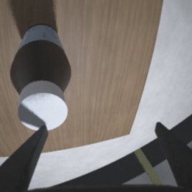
In camera coordinates, the bottle at x=41, y=66 has a depth of 9.5 centimetres.
Out of the spot at x=82, y=57 and the spot at x=56, y=4, the one further from the camera is the spot at x=82, y=57.
The spot at x=57, y=137 lies at roughly 33.7 centimetres from the camera.
How much farther the spot at x=133, y=84 is than the spot at x=110, y=58 from the camera: 5.6 centimetres.
